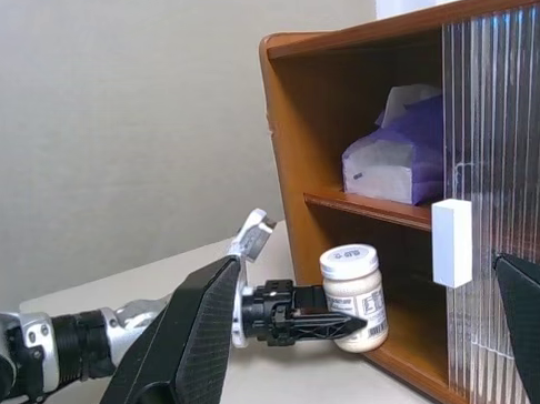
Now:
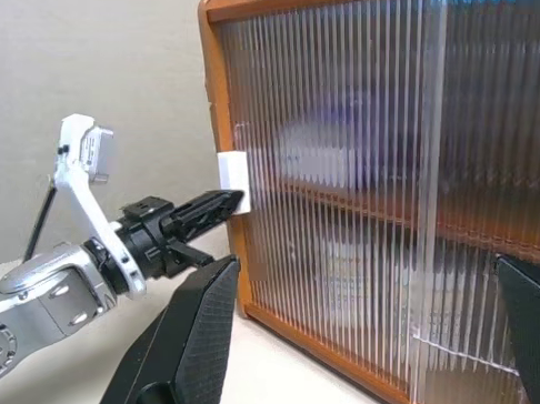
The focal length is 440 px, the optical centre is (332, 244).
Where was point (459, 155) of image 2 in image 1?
[510, 169]
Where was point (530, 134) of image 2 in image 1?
out of view
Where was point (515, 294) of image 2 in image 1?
on the gripper
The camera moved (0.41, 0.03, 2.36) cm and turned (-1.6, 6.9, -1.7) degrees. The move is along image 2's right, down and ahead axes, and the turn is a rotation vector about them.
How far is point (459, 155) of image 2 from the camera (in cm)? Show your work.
Match in image 1: (510, 169)
Lens distortion: small
With the camera's turn undone = (510, 169) rotated by (1.6, -6.9, 1.7) degrees = (454, 164)
Disparity in y = 164 - 155 = 9 px, too small to triangulate
Estimated depth ≈ 23.6 cm
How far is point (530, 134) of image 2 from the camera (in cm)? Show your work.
Match in image 1: out of view, so can't triangulate
Estimated depth ≈ 20.8 cm
